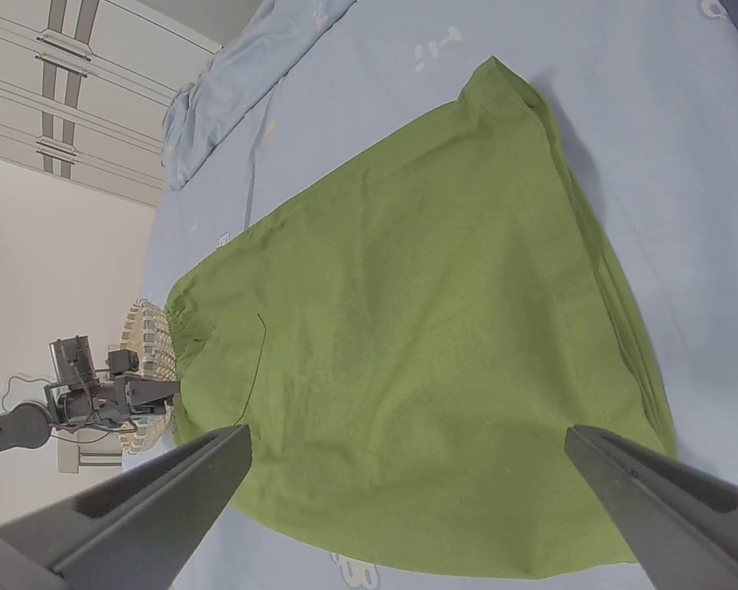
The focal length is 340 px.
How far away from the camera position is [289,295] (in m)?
0.289

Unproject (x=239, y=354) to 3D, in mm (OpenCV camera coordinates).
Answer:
(-131, 62, 343)

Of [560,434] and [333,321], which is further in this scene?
[333,321]

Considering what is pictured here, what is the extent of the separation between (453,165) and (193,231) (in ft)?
2.056

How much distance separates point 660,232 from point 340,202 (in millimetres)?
210

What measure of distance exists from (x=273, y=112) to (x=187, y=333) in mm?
348

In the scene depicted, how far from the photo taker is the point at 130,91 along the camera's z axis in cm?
115.4

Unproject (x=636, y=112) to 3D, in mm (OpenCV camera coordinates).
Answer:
(135, -91, 130)

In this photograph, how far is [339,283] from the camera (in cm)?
24.1

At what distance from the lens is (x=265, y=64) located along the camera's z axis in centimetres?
52.6

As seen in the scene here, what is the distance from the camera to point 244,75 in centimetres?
57.4

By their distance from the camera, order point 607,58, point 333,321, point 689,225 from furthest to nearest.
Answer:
point 333,321, point 607,58, point 689,225

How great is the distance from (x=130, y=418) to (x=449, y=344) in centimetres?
45.3

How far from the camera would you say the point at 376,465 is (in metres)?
0.196

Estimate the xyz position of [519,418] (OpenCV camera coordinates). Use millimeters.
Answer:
(68, 58, 147)

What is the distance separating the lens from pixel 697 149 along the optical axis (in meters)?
0.108

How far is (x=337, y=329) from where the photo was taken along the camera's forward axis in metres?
0.238

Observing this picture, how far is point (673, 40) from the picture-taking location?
11.2 cm

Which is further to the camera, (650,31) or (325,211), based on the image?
(325,211)

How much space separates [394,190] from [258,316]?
185 mm

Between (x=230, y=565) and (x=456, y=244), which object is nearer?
(x=456, y=244)

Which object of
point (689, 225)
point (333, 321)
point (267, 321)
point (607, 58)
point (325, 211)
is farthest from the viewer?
point (267, 321)

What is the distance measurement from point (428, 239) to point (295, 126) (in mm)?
303
